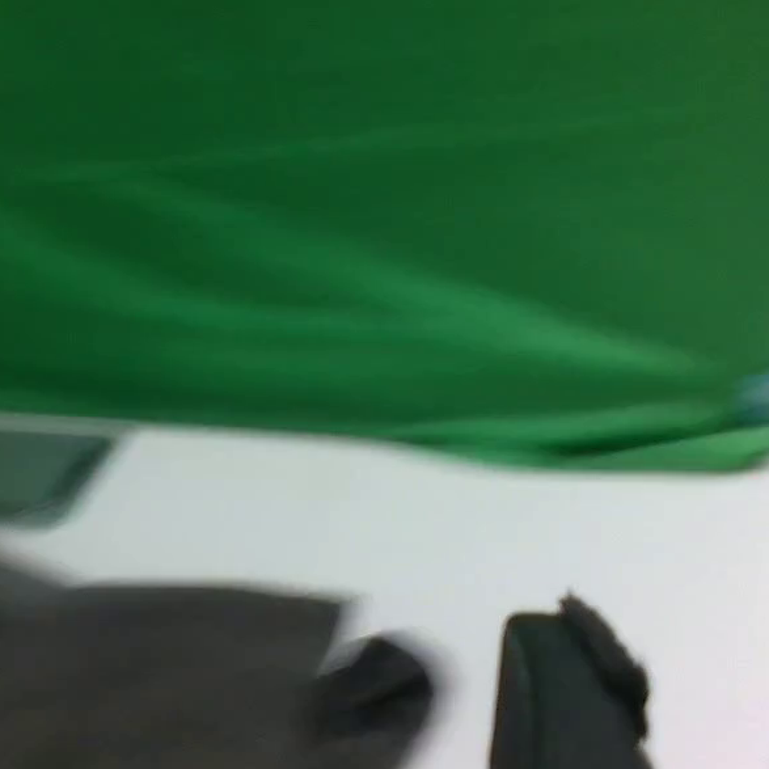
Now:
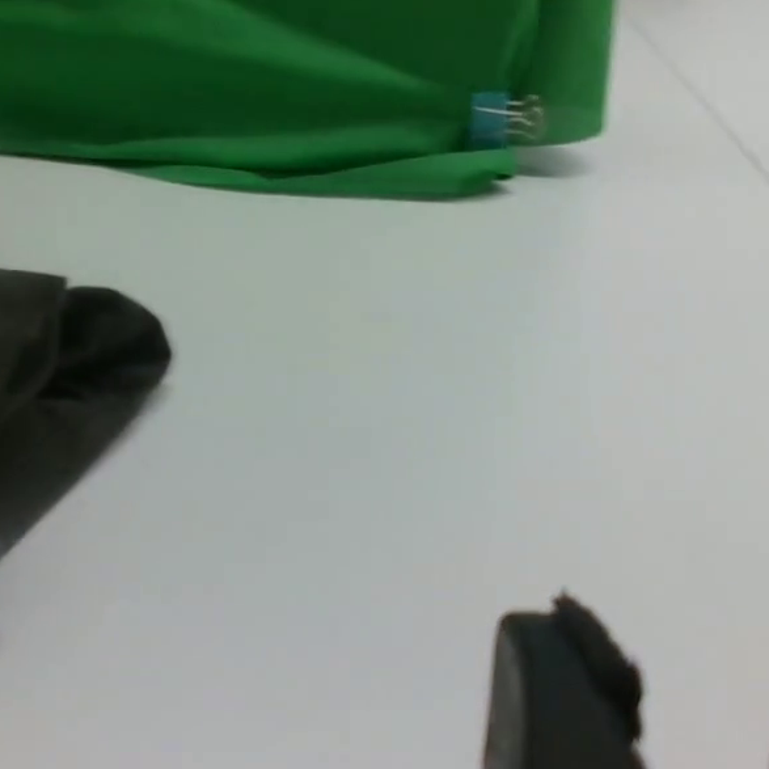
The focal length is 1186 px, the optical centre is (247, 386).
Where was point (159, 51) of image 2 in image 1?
[441, 349]
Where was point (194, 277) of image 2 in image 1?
[484, 580]
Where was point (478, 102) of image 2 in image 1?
[750, 384]
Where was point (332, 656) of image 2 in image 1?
out of view
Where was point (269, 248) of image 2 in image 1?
[553, 542]
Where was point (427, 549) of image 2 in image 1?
out of view
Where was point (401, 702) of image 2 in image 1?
out of view
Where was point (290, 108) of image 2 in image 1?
[566, 391]
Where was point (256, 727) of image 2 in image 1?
out of view
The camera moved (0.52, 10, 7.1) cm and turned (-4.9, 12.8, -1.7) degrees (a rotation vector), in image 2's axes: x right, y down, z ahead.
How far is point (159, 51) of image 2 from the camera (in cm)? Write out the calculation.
Same point in image 1: (441, 349)
Lens distortion: small
Corrected for the turn = (441, 349) rotated by (4.9, -12.8, 1.7) degrees = (177, 249)
Shift in y = 249 - 51 = 198 px
Pixels from centre = 249 - 386 = -137 px
Depth = (focal length * move down - pixels from centre * move ahead) / shift = (1186 * 10 - (-137) * 7.1) / 198 = (11860 - (-972.7)) / 198 = 12832.7 / 198 = 64.8 cm
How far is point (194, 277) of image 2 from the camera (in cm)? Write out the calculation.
Same point in image 1: (484, 580)
Lens distortion: small
Corrected for the turn = (484, 580) rotated by (4.9, -12.8, 1.7) degrees = (211, 477)
Shift in y = 477 - 277 = 200 px
Pixels from centre = 477 - 386 = 91 px
Depth = (focal length * move down - pixels from centre * move ahead) / shift = (1186 * 10 - 91 * 7.1) / 200 = (11860 - 646.1) / 200 = 11213.9 / 200 = 56.1 cm
